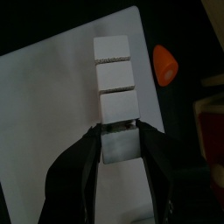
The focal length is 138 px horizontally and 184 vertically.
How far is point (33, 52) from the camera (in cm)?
18.2
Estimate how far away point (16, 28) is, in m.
0.181
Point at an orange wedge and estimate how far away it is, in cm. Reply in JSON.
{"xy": [165, 61], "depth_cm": 18.1}
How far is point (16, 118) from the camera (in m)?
0.181
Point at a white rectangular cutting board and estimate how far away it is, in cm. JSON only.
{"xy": [52, 105], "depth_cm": 18.4}
